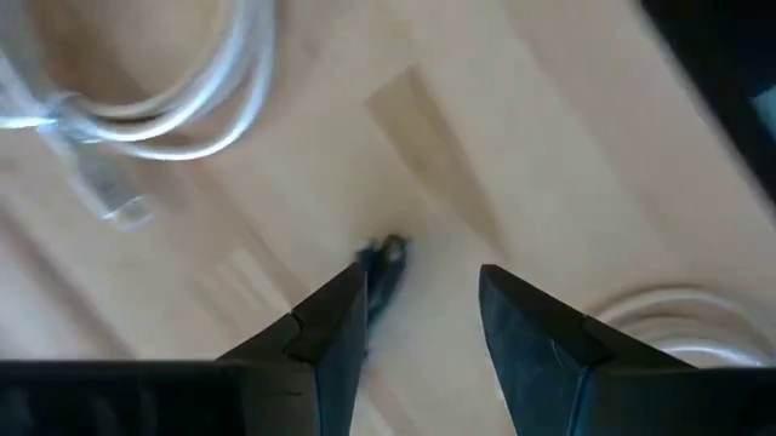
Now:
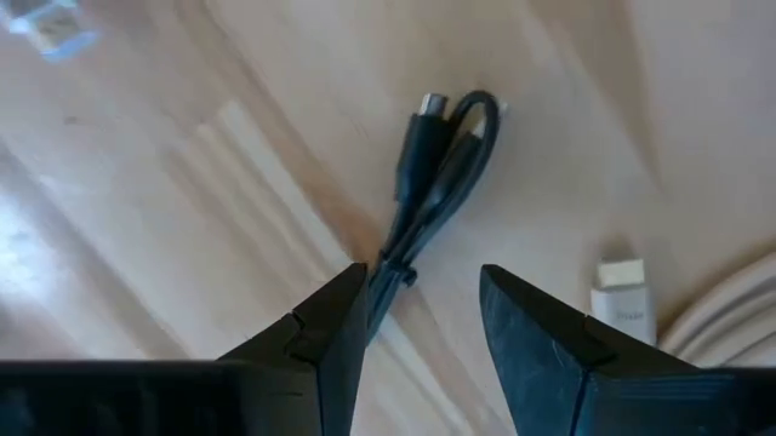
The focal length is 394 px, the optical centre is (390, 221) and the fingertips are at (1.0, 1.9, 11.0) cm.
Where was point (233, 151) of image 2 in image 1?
[241, 281]
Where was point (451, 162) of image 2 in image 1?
[382, 278]
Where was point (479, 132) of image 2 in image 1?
[395, 259]
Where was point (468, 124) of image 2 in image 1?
[388, 254]
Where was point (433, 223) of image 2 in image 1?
[376, 318]
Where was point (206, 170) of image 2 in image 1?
[222, 294]
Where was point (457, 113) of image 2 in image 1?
[383, 248]
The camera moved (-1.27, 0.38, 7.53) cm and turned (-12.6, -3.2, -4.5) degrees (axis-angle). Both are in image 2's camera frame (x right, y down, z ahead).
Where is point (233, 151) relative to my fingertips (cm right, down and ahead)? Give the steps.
Same point in image 1: (241, 281)
Lens distortion: small
Without the rotation = (241, 281) rotated by (12.6, 3.2, 4.5) degrees = (266, 183)
Disparity in x = 266 - 233 = 33 px
Pixels from centre = 266 - 390 = -124 px
Depth = (focal length · move right - pixels from centre · move ahead) / disparity = (394 · (-1.27) - (-124) · 7.53) / 33 = (-500.38 - (-933.72)) / 33 = 433.34 / 33 = 13.1 cm
Right of the camera = (x - centre x) · depth / focal length = (233 - 390) · 13.1 / 394 = -5.2 cm
Down from the camera = (y - centre y) · depth / focal length = (151 - 221) · 13.1 / 394 = -2.3 cm
From the fingertips = (right, down, depth) - fingertips = (-5.2, -2.3, 13.1) - (1.0, 1.9, 11.0) = (-6.2, -4.2, 2.1) cm
Between the fingers? no
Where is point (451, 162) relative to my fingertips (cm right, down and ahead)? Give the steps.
Same point in image 1: (382, 278)
Lens distortion: small
Without the rotation = (382, 278) rotated by (12.6, 3.2, 4.5) degrees = (403, 191)
Disparity in x = 403 - 451 = -48 px
Pixels from centre = 403 - 390 = 13 px
Depth = (focal length · move right - pixels from centre · move ahead) / disparity = (394 · (-1.27) - 13 · 7.53) / (-48) = (-500.38 - 97.89) / (-48) = -598.27 / (-48) = 12.5 cm
Right of the camera = (x - centre x) · depth / focal length = (451 - 390) · 12.5 / 394 = 1.9 cm
Down from the camera = (y - centre y) · depth / focal length = (162 - 221) · 12.5 / 394 = -1.9 cm
From the fingertips = (right, down, depth) - fingertips = (1.9, -1.9, 12.5) - (1.0, 1.9, 11.0) = (0.9, -3.8, 1.5) cm
Between the fingers? no
